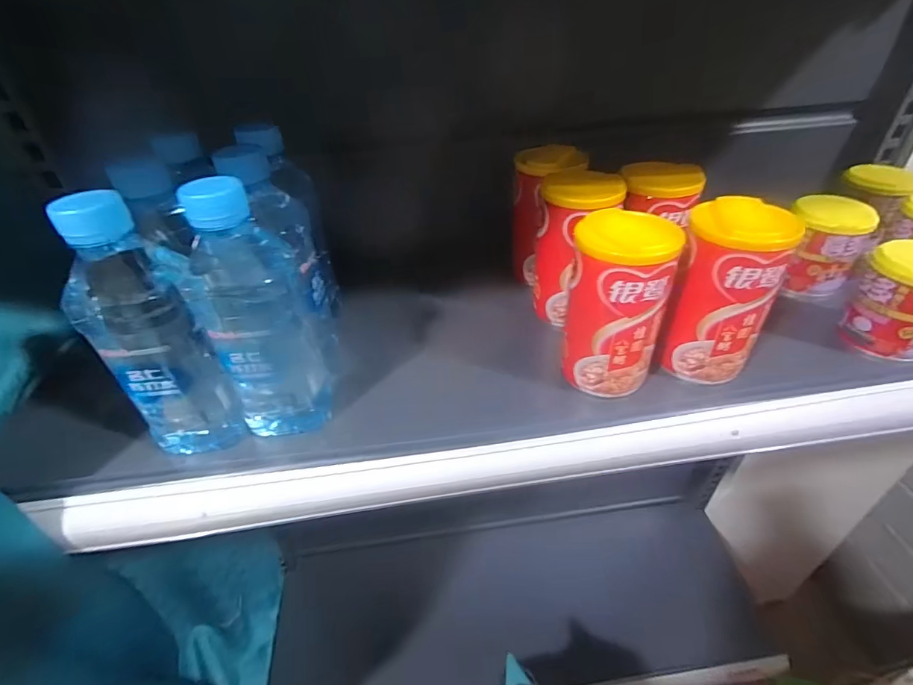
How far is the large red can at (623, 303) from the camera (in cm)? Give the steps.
Edges: (638, 211), (585, 393)
Real size: about 13.4 cm
Size in the image = sqrt((638 - 585)^2 + (393 - 211)^2) = 190 px
Focal length: about 460 px
Distance = focal length * real size / size in the image = 460 * 13.4 / 190 = 32.4 cm
